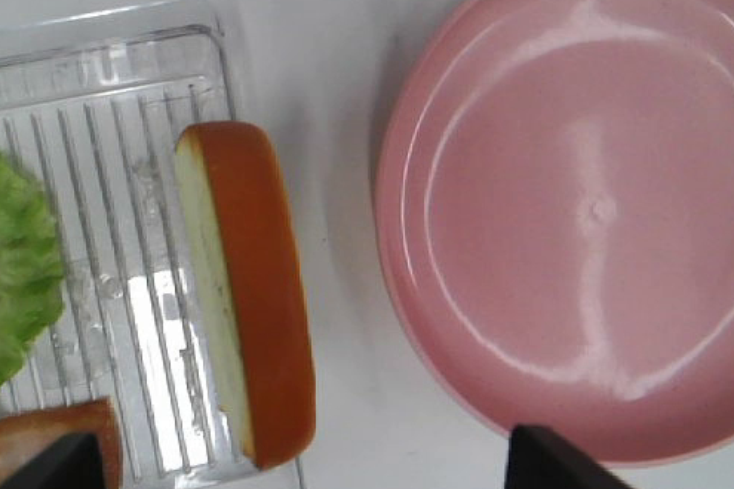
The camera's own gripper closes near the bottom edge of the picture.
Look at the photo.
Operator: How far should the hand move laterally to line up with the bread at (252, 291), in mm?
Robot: 11 mm to the left.
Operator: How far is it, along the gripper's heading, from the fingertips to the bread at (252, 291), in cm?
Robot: Around 7 cm.
